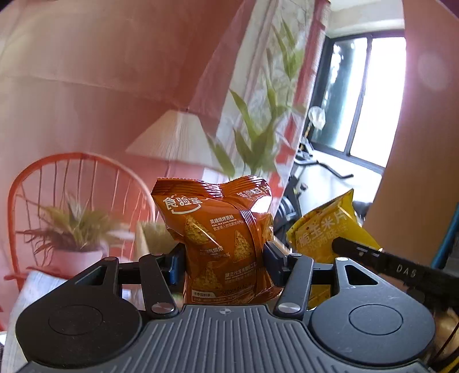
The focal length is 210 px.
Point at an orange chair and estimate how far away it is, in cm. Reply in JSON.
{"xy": [57, 183], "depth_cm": 35.8}
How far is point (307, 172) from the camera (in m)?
1.51
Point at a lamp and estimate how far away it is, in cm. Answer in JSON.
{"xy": [175, 140], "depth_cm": 49.7}
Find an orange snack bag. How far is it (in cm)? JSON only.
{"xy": [221, 238], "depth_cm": 11.8}
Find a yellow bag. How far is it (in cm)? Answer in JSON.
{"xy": [324, 229], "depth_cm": 26.0}
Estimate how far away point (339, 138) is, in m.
1.67
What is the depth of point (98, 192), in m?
0.43
